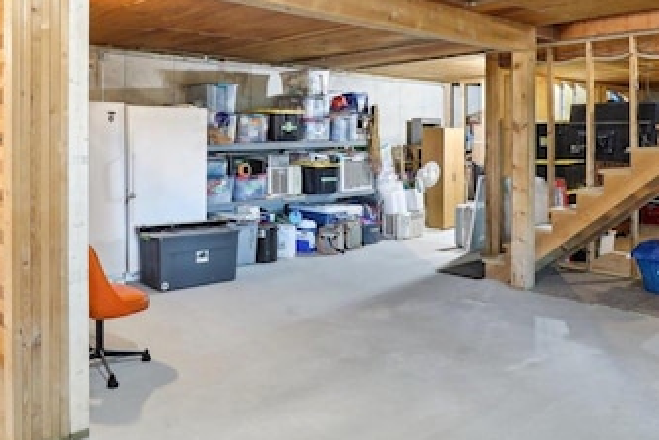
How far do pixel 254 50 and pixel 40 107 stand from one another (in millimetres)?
4083

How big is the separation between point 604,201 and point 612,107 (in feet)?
10.8

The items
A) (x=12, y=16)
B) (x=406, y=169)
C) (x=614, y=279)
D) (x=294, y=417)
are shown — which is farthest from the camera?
(x=406, y=169)

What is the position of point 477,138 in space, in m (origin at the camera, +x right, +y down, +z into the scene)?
(2.38, -1.37, 9.82)

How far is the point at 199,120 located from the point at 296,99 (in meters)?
1.76

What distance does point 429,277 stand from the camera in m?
5.93

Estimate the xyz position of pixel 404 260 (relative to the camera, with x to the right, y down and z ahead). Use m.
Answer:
(0.79, 0.41, 6.71)

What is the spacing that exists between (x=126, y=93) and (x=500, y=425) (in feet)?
15.7

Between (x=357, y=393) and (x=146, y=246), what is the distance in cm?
288

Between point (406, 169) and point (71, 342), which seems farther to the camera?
point (406, 169)

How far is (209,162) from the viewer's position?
627 cm

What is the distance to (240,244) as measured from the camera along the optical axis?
6.25m

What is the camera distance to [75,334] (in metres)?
2.63

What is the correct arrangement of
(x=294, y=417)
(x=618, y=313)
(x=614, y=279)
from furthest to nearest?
(x=614, y=279) > (x=618, y=313) > (x=294, y=417)

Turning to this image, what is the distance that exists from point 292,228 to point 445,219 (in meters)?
2.90

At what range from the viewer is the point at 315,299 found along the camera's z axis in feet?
16.7

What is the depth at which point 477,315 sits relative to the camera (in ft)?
15.6

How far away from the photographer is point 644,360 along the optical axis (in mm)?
3925

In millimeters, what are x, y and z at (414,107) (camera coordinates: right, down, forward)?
(1310, -1815, 9336)

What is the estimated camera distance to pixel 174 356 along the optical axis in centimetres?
373

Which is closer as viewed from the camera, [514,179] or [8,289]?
[8,289]

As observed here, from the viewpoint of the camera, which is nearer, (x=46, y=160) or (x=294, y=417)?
(x=46, y=160)

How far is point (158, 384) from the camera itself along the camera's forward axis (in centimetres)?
331
